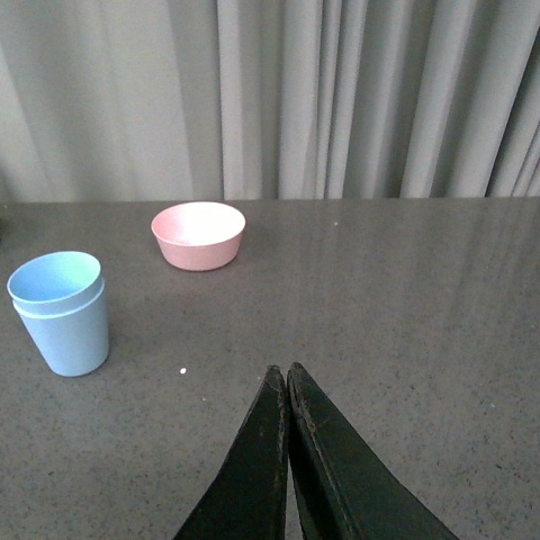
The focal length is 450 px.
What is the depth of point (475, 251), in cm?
60.8
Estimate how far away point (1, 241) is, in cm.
63.2
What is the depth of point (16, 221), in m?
0.687
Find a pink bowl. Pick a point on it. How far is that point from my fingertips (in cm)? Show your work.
Where the fingertips would meet: at (283, 376), depth ≈ 10.0 cm
Pink bowl: at (198, 235), depth ≈ 62.9 cm
Ahead = object depth − fingertip depth = 62.9 − 10.0 = 52.9 cm
Right of the fingertips ≈ -7.7 cm
Down from the fingertips ≈ -7.8 cm
Total distance = √(ahead² + right² + down²) = √(52.9² + (-7.7)² + (-7.8)²) = 54.0 cm
